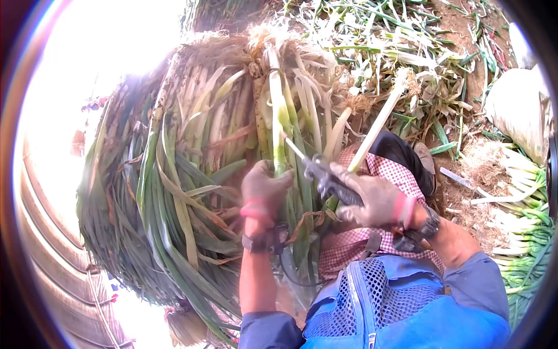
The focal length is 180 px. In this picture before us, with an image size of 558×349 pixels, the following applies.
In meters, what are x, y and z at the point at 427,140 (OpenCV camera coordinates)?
(0.662, -0.179, 0.663)

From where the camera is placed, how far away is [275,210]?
1.062 feet

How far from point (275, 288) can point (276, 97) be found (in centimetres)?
43.1

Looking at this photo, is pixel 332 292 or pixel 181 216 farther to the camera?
pixel 181 216

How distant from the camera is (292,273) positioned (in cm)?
39.7

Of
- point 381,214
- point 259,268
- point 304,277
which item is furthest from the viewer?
point 304,277

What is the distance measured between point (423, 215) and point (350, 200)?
0.438ft

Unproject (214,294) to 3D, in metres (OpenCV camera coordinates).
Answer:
(-0.195, 0.300, 0.350)

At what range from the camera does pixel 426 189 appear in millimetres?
521

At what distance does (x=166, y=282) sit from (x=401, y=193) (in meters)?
0.767

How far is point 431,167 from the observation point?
1.963ft

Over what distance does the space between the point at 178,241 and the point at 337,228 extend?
0.394 meters

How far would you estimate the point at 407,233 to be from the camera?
259 millimetres

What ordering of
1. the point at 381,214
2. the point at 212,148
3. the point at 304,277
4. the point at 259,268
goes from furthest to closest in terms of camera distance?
the point at 304,277 > the point at 212,148 > the point at 259,268 > the point at 381,214

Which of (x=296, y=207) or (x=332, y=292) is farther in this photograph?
(x=296, y=207)

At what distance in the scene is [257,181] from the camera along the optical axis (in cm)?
31.8

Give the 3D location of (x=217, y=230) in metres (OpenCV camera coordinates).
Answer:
(-0.178, 0.128, 0.389)

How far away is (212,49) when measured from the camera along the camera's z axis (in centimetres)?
37.7

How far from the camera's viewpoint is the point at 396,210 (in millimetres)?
235

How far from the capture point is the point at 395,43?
554 mm

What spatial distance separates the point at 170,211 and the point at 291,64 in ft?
1.728

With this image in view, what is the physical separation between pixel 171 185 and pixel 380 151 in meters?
0.486

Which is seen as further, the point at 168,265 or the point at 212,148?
the point at 212,148
